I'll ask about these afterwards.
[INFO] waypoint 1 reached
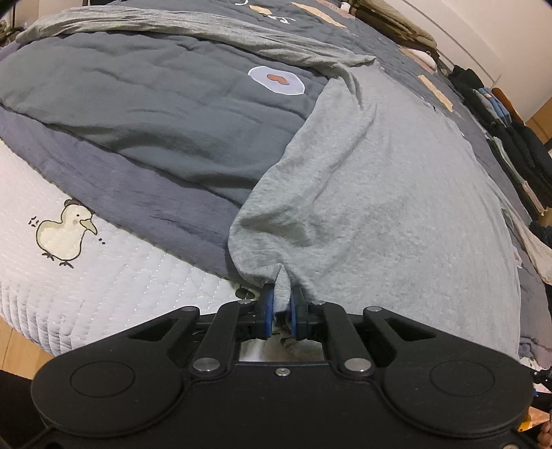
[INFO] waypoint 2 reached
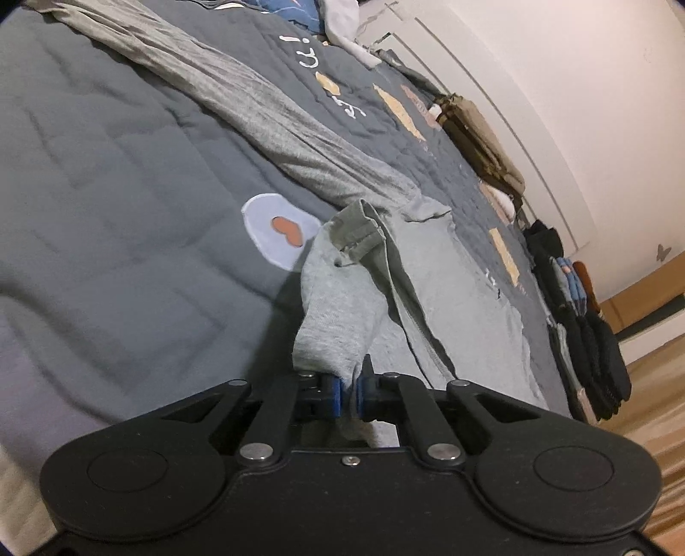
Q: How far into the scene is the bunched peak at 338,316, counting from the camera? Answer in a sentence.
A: The bunched peak at 338,316 sits about 16.4 cm away.
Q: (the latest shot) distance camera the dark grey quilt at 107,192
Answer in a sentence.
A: The camera is 12.6 cm from the dark grey quilt at 107,192.
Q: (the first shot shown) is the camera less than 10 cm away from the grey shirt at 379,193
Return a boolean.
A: False
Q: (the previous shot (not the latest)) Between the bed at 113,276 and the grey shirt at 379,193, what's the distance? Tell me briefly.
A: About 22.2 cm.
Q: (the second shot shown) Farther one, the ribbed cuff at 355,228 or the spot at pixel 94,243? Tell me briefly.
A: Farther: the ribbed cuff at 355,228
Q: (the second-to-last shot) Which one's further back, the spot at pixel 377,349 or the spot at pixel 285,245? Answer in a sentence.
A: That's the spot at pixel 285,245.
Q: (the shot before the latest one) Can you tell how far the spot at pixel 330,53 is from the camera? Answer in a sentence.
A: It's about 36.4 cm away.
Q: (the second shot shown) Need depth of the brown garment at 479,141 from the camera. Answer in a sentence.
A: I'd estimate 129.2 cm.
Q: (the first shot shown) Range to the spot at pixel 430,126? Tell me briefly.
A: Estimated at 42.0 cm.
